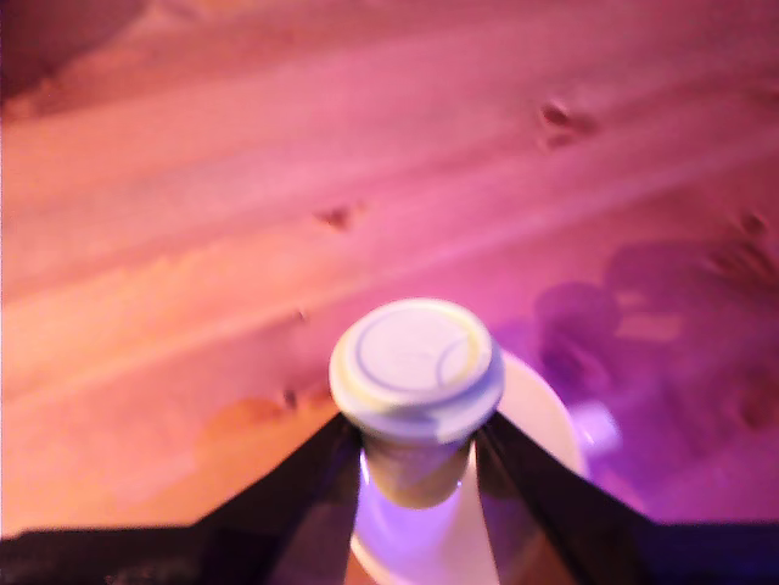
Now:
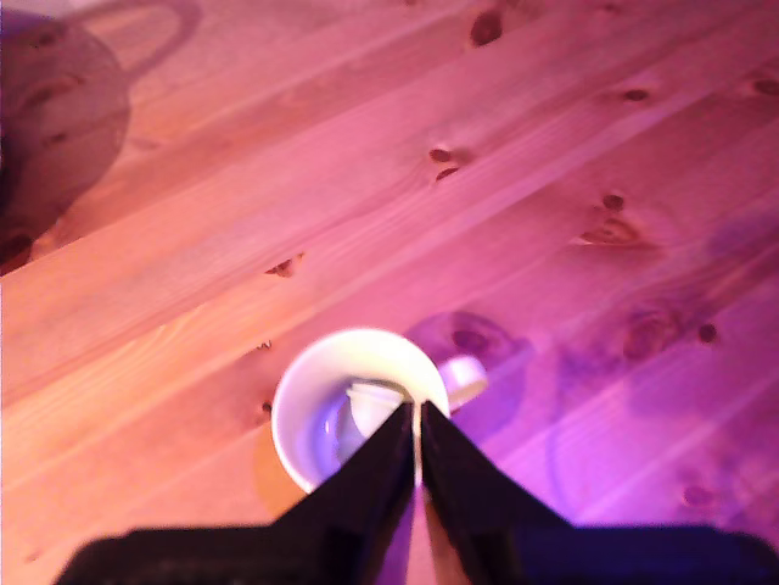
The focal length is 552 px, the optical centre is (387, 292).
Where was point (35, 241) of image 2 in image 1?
[7, 103]
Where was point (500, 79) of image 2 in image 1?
[639, 40]
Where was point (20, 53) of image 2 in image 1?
out of view
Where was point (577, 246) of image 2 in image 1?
[704, 271]
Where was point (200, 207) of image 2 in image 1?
[239, 110]
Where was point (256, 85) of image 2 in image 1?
out of view
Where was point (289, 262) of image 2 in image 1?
[345, 210]
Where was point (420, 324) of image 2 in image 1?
[504, 329]
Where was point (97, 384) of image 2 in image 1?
[64, 320]
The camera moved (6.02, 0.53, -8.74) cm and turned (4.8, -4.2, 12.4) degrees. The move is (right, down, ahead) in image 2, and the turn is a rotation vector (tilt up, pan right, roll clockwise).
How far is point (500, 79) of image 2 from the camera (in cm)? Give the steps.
Same point in image 1: (639, 40)
Lens distortion: small
With the camera's turn undone = (639, 40) rotated by (-4.8, 4.2, -12.4) degrees = (623, 35)
Shift in x = 623 − 500 = 123 px
Pixels from centre = 623 − 387 = 236 px
Depth = (focal length × move right − pixels from centre × move ahead) ÷ shift = (552 × 6.02 − 236 × (-8.74)) ÷ 123 = (3323.04 − (-2062.64)) ÷ 123 = 5385.68 ÷ 123 = 43.8 cm
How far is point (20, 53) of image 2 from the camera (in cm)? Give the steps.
Same point in image 1: out of view, so can't triangulate
Depth ≈ 46.8 cm
